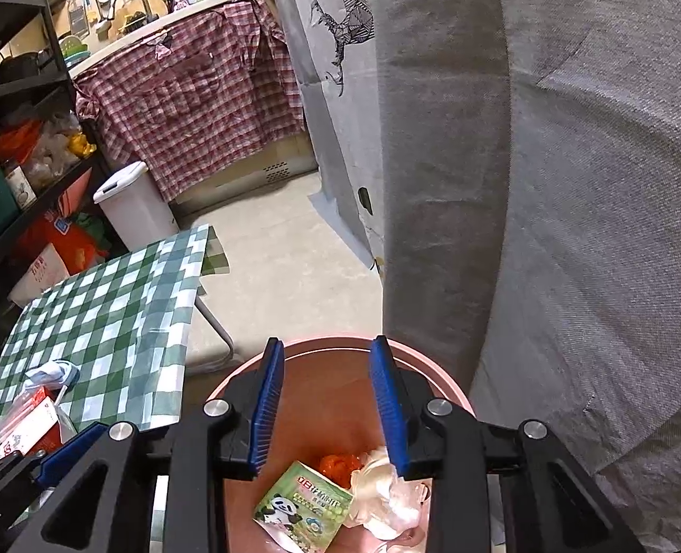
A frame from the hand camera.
<question>Find which of the surface at (454,90) and the surface at (333,522) lies farther from the camera.</question>
<answer>the surface at (333,522)</answer>
<question>So how far away from us is the surface at (54,198) in this picture (cm)?</question>
<answer>about 64.1 cm</answer>
<question>Along the camera's optical axis, how much farther is the surface at (82,114) than the surface at (450,26) (cm)?</question>
<answer>about 62.4 cm</answer>
<question>closest to cam between the surface at (173,99) and the surface at (53,217)?</question>
<answer>the surface at (53,217)</answer>
